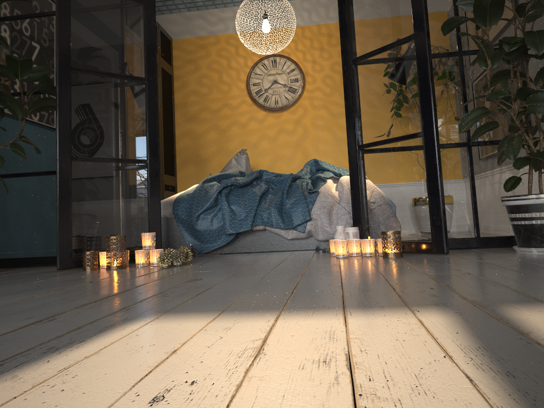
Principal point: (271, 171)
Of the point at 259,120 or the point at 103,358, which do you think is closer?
the point at 103,358

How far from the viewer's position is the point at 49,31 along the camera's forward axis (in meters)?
3.36

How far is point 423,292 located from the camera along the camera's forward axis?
53.4 inches

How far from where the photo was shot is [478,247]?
2.83 m

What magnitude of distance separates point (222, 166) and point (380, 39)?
334 centimetres

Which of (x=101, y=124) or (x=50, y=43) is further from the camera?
(x=50, y=43)

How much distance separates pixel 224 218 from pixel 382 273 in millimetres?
1733

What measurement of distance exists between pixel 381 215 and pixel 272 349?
205 cm

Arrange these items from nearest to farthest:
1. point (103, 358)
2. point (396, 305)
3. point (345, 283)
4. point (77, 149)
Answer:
point (103, 358) → point (396, 305) → point (345, 283) → point (77, 149)

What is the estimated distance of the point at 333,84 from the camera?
5745 mm

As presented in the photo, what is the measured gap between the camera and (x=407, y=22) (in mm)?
2674

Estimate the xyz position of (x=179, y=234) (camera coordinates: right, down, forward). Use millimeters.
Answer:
(-706, 476, 3598)

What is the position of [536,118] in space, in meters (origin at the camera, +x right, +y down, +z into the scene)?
(1.41, -0.29, 2.51)

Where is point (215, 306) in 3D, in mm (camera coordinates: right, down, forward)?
(-157, 373, 1306)

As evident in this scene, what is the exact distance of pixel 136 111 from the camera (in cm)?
310

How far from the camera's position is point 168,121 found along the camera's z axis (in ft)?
18.7

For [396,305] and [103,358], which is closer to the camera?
[103,358]

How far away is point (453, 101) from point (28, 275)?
8.81 ft

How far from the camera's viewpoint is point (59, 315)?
1.29 meters

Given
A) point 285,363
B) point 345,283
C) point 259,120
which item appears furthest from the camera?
point 259,120

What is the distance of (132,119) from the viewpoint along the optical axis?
3.07 meters

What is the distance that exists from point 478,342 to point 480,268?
3.78ft

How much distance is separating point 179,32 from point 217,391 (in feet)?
19.4
